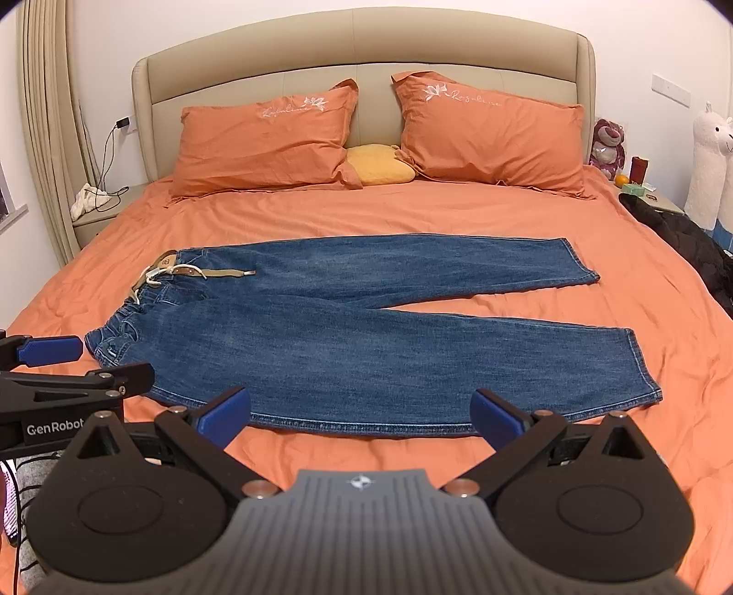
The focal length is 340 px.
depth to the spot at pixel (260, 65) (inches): 41.4
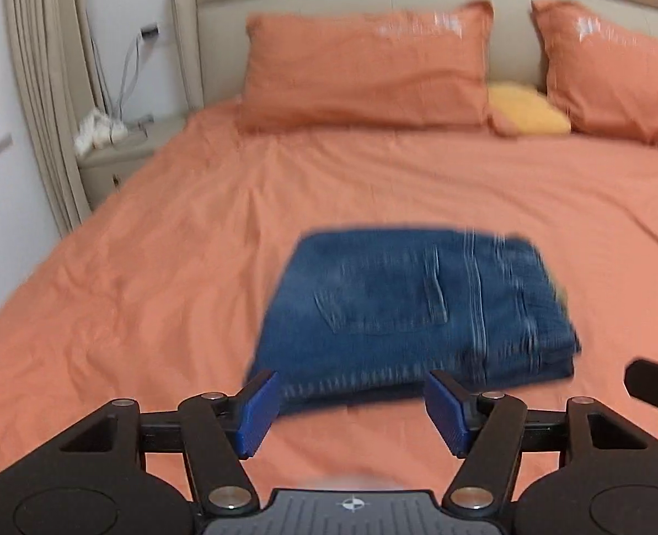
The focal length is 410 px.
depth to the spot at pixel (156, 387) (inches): 15.7
